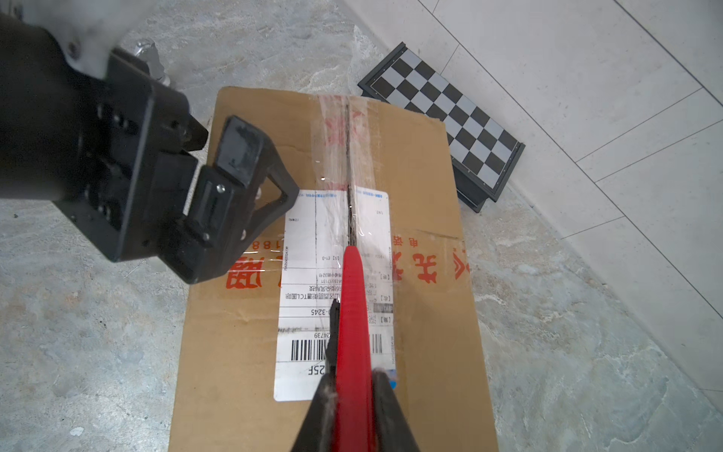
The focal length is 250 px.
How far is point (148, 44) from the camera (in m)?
0.287
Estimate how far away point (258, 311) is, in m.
0.159
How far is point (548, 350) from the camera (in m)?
0.350
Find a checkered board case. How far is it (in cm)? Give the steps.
Pixel: (403, 82)
Edge pixels: (374, 68), (505, 183)
Apparent size = √((505 - 374)² + (183 - 68)²) = 174 px
True size ≈ 24.7 cm
Distance from the camera = focal length × true size / apparent size = 250 × 24.7 / 174 = 35.5 cm
